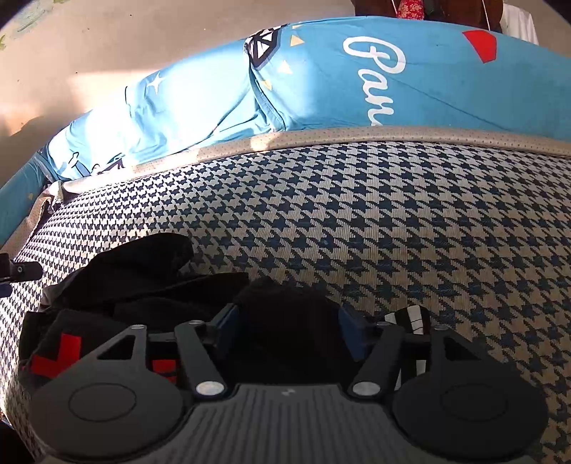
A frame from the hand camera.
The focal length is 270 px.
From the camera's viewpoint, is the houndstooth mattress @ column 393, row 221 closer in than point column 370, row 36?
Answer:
Yes.
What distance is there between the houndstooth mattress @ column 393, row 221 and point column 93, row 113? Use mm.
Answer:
~629 millimeters.
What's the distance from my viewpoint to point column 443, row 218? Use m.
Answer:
~0.209 meters.
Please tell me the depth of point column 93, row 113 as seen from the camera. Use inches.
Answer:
~16.5 inches.
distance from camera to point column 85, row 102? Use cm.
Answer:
~62.8 centimeters.
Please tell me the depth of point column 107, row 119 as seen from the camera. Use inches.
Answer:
~16.4 inches.
